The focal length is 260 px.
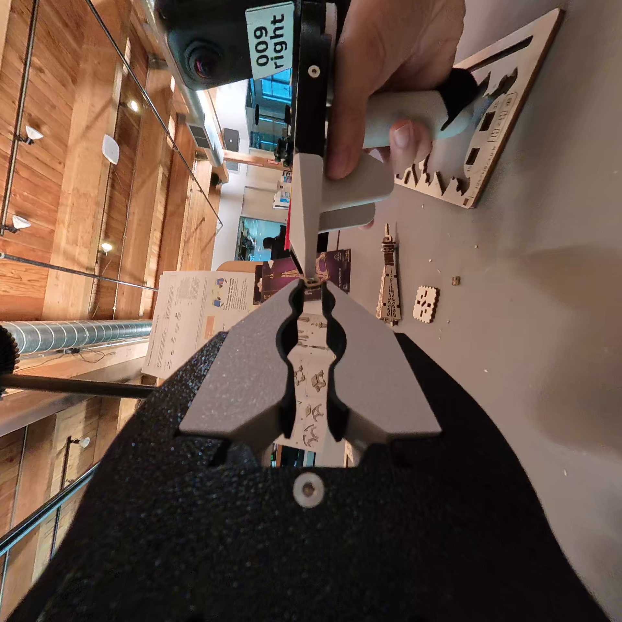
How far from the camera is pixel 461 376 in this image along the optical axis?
16.3cm

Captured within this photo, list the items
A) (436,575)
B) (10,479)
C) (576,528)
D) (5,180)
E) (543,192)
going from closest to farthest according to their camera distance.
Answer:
(436,575), (576,528), (543,192), (5,180), (10,479)

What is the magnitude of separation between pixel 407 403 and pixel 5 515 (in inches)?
187.79

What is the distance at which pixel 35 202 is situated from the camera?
8.869 ft

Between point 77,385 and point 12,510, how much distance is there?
3.669 metres

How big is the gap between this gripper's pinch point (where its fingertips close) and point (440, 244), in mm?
117

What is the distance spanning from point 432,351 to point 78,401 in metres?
3.158

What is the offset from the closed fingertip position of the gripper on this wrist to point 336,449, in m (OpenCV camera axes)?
(0.042, 0.239, 0.272)

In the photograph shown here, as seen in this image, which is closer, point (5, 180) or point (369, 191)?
point (369, 191)

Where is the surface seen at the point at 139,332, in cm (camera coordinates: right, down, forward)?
(-230.2, 28.5, 350.9)

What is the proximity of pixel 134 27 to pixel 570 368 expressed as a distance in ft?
20.262

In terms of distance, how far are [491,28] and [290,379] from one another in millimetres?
259

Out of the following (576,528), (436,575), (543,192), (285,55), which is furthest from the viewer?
(285,55)

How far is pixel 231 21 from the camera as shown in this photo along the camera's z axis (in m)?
0.153

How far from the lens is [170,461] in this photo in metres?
0.058

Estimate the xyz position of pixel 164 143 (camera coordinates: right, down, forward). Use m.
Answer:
(-2.442, -2.794, 4.357)

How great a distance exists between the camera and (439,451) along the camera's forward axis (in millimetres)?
60

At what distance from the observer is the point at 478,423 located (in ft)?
0.217

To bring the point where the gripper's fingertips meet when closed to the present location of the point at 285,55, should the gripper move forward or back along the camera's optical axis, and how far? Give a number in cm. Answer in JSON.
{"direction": "forward", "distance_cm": 2.8}

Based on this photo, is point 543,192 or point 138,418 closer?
point 138,418

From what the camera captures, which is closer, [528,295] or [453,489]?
[453,489]

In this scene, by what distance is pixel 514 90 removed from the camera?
0.142 meters

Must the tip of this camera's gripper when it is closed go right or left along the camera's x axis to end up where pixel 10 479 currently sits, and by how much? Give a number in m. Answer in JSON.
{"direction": "left", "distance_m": 3.202}

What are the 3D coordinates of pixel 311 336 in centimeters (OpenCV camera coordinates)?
(0.0, 4.9, 51.3)

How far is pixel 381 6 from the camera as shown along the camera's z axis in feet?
0.405

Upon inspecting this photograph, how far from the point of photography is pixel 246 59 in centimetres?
17.5

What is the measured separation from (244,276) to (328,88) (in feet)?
1.658
